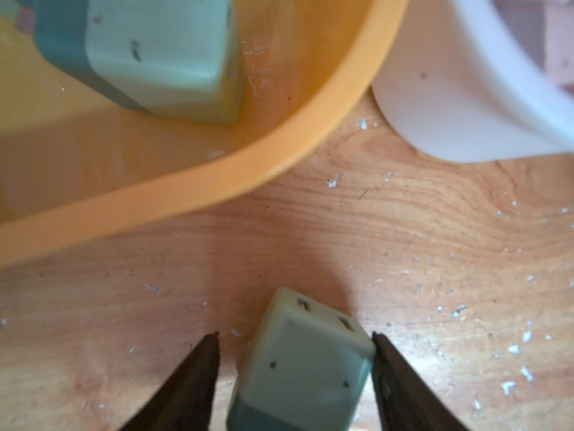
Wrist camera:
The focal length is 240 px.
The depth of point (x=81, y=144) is 3.8 inches.
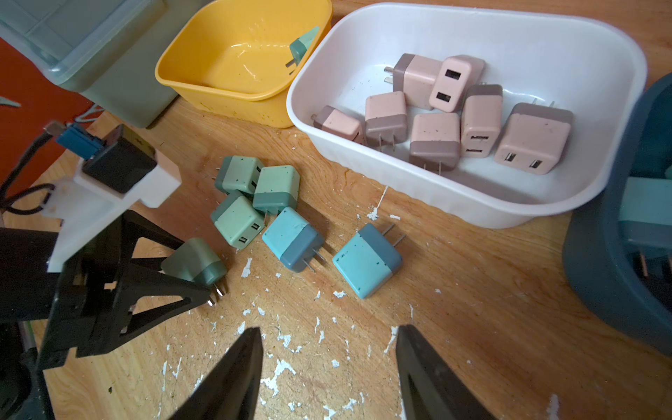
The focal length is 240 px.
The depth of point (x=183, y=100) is 15.9 inches.
